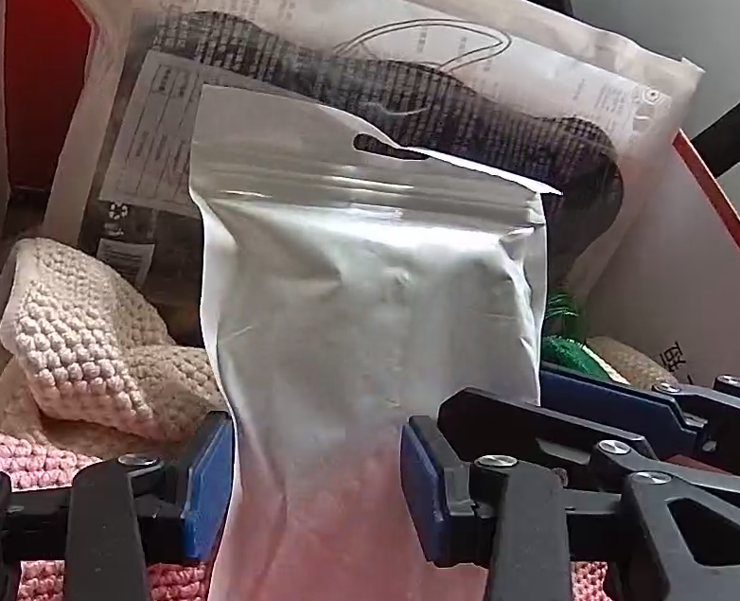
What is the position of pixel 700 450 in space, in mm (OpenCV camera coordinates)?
(91, 42, 177)

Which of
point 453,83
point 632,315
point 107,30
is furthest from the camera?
point 632,315

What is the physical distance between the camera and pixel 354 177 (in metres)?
0.18

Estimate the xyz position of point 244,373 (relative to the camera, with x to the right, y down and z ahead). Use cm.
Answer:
(-2.9, 1.7, 16.2)

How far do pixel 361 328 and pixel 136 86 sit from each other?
0.10m

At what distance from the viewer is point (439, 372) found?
176mm

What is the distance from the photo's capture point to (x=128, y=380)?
0.516ft

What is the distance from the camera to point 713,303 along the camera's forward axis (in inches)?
11.08

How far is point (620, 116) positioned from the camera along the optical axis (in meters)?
0.27

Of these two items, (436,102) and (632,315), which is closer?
(436,102)

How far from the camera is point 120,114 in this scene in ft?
0.66

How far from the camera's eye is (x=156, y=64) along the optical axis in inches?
7.75

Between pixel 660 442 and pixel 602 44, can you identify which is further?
pixel 602 44

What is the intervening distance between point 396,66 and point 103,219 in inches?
4.35

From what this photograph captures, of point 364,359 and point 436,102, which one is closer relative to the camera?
point 364,359

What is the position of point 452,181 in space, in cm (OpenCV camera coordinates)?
(2.2, -3.2, 18.8)

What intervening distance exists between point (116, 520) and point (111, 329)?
0.09 metres

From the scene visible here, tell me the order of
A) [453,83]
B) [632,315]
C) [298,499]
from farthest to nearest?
[632,315] > [453,83] > [298,499]

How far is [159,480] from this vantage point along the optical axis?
10.6 centimetres

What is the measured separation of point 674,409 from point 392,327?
81 millimetres

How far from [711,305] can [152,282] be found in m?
0.23

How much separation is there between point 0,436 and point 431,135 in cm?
17.5

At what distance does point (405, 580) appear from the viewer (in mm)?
163
